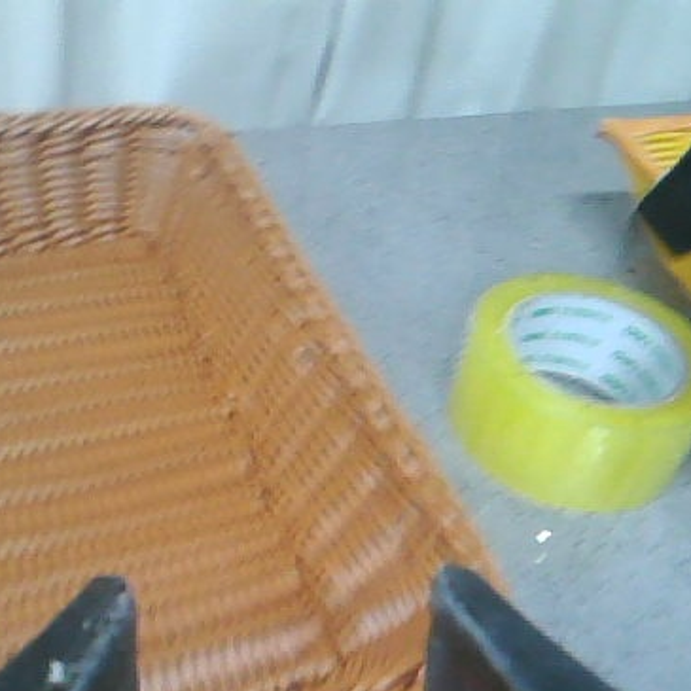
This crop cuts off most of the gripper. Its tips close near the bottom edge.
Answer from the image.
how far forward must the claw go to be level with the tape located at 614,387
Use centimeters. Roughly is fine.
34 cm along the approach axis.
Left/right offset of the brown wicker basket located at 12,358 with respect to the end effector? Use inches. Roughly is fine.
4 in left, roughly.
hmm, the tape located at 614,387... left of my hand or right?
Confirmed: right.
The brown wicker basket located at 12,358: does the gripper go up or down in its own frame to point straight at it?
It's down in the gripper's frame.
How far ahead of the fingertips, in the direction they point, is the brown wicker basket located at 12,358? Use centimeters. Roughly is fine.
Close to 29 cm.
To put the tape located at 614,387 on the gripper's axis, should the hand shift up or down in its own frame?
Move the gripper down.
